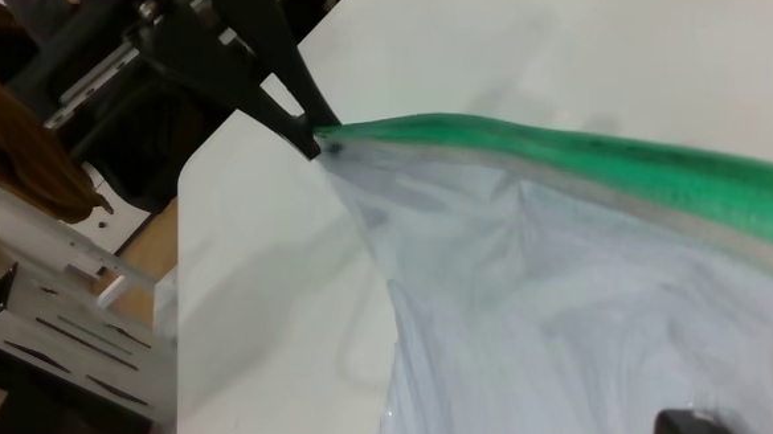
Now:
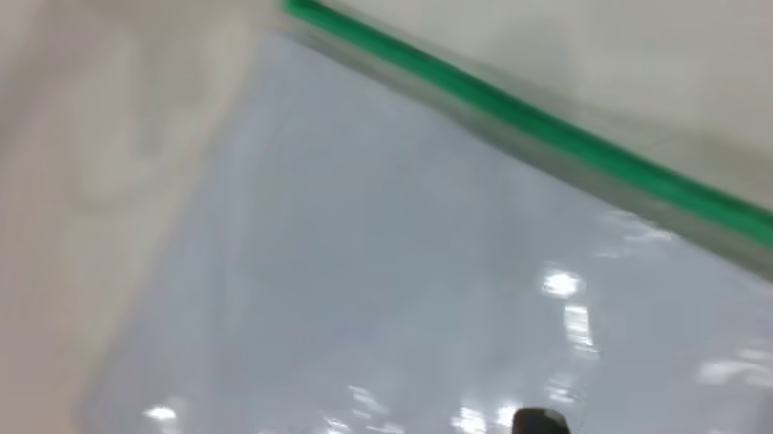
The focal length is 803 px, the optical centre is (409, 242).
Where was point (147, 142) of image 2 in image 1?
[466, 302]
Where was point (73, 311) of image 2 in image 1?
out of view
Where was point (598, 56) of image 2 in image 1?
out of view
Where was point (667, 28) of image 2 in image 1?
out of view
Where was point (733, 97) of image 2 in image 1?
out of view
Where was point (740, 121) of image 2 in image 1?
out of view
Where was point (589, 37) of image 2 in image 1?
out of view
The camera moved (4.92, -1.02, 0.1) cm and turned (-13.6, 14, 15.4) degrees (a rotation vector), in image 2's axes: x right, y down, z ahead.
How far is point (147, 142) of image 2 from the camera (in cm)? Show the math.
In image 1: (466, 302)
Lens distortion: small
Without the rotation = (466, 302) rotated by (13.6, -14, -15.4) degrees = (257, 120)
Disparity in x = 257 − 147 = 110 px
Pixels from centre = 257 − 409 = -152 px
Depth = (focal length × move right − pixels from centre × move ahead) / disparity = (803 × 4.92 − (-152) × 0.1) / 110 = (3950.76 − (-15.2)) / 110 = 3965.96 / 110 = 36.1 cm
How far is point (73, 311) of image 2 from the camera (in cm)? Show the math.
In image 1: out of view, so can't triangulate
Depth by eye ≈ 38.4 cm
